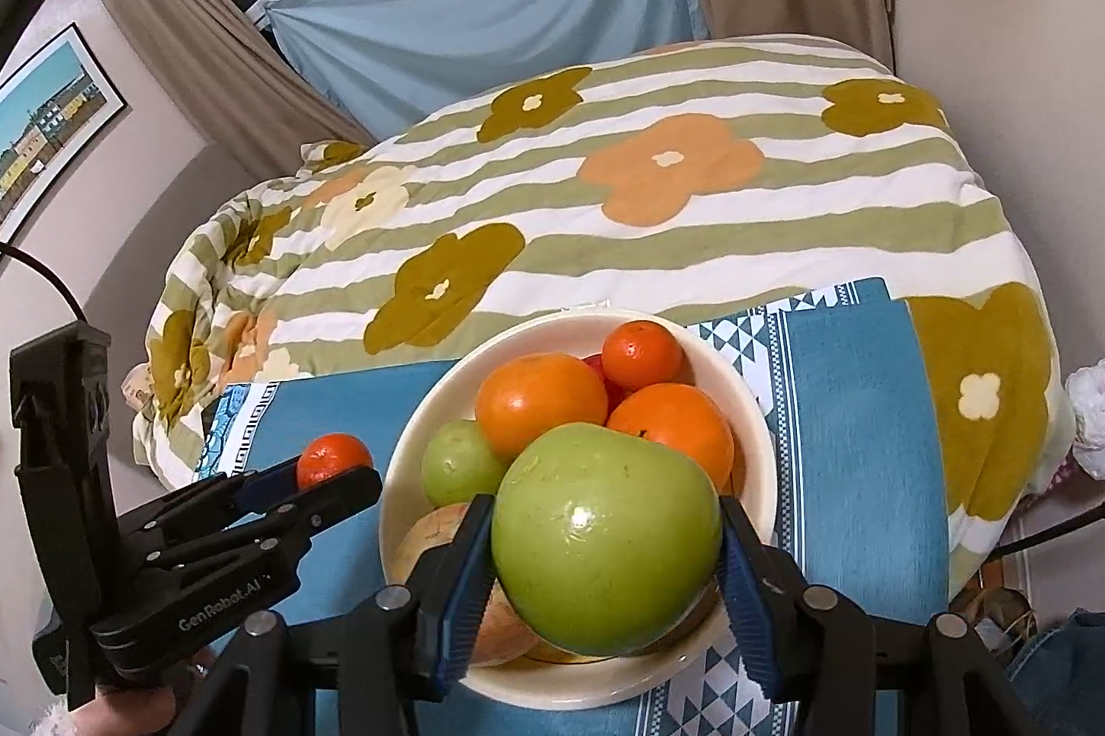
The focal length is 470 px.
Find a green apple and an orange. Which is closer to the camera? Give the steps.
Green apple: at (603, 520), depth ≈ 8.6 cm
Orange: at (679, 417), depth ≈ 18.3 cm
Depths: 8.6 < 18.3
Answer: green apple
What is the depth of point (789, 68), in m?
0.714
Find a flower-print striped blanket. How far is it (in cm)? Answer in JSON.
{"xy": [688, 184], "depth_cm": 62.7}
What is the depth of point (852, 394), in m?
0.213
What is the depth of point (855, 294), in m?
0.246
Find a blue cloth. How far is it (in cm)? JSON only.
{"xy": [387, 25], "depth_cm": 102.1}
